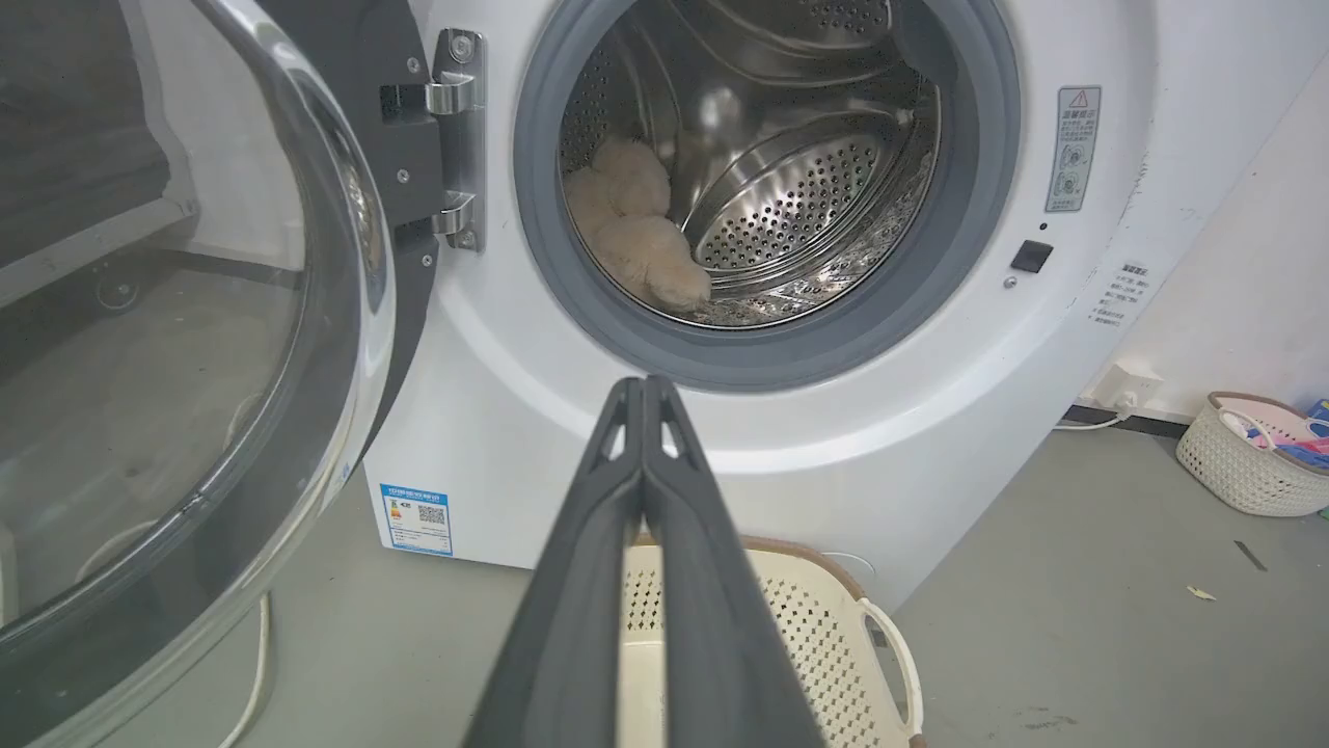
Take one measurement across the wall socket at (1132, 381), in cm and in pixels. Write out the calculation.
Actual span: about 11.8 cm
Opposite edges: (1109, 410), (1146, 364)
Span in pixels = sqrt((1146 - 1109)^2 + (410 - 364)^2) = 59 px
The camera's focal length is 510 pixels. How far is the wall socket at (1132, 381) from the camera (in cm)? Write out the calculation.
Depth = focal length * actual span / span in pixels = 510 * 11.8 / 59 = 102.0 cm
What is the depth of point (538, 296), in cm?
40.5
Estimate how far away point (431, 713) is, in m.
0.479
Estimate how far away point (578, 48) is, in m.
0.306
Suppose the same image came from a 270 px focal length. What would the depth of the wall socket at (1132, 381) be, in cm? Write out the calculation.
Depth = focal length * actual span / span in pixels = 270 * 11.8 / 59 = 54.0 cm
